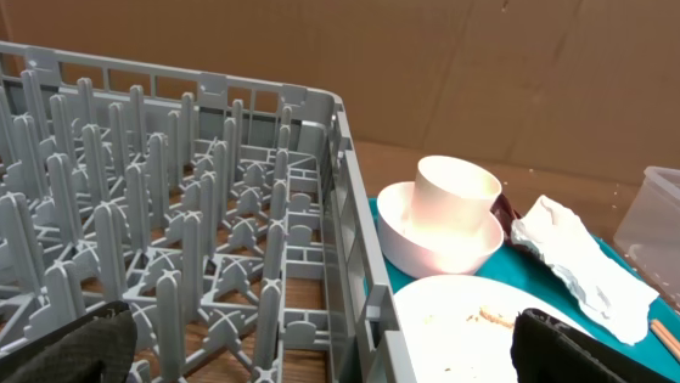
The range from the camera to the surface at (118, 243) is 0.239 metres.
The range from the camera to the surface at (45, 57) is 0.433 metres.
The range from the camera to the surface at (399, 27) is 0.535 metres.
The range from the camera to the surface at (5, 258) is 0.267 metres.
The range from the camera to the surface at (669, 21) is 0.542 metres.
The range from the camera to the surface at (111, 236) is 0.229 metres.
